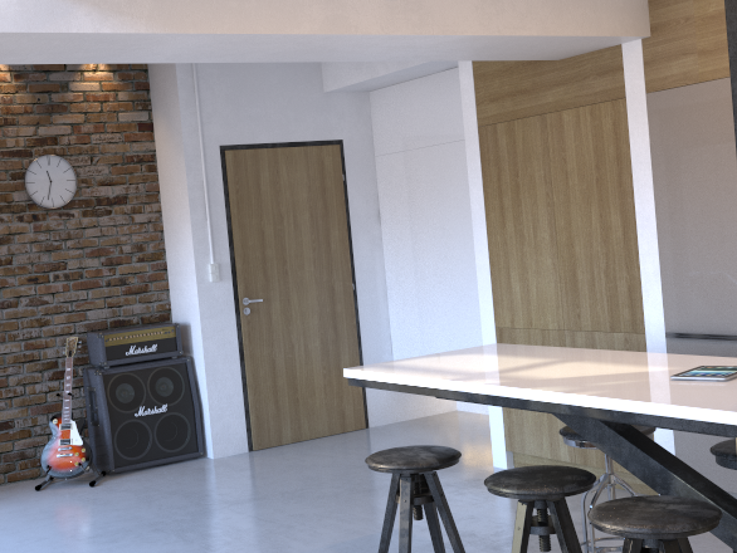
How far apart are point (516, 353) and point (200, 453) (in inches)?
139

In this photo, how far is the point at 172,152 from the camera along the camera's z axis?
758 centimetres

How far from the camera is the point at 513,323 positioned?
6.40 metres

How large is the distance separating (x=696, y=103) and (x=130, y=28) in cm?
268

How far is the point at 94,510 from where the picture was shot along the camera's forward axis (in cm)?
630

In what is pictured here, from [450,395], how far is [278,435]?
3926mm

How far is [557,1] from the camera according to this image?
507cm

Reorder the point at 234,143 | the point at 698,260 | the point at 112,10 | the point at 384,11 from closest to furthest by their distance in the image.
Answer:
1. the point at 112,10
2. the point at 384,11
3. the point at 698,260
4. the point at 234,143

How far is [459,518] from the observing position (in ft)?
18.3

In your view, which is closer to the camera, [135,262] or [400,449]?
[400,449]

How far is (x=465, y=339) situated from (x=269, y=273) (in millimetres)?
1428

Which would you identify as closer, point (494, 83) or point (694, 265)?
point (694, 265)

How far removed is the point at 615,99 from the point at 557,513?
2659mm

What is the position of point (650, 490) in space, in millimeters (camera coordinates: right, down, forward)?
(1412, 1078, 5759)

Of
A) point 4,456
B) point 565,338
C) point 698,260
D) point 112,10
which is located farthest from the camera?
point 4,456

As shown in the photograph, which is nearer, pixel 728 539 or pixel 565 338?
pixel 728 539

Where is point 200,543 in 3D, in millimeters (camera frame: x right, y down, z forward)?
(-829, 1320, 5462)

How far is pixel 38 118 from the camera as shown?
7.34 metres

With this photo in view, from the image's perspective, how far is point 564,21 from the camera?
509 centimetres

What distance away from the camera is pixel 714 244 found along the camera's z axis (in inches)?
206

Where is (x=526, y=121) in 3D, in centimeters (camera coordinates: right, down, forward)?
(85, -84, 615)

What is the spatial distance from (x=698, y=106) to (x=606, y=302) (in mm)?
1118

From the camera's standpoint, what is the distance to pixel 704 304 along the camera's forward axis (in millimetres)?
5301
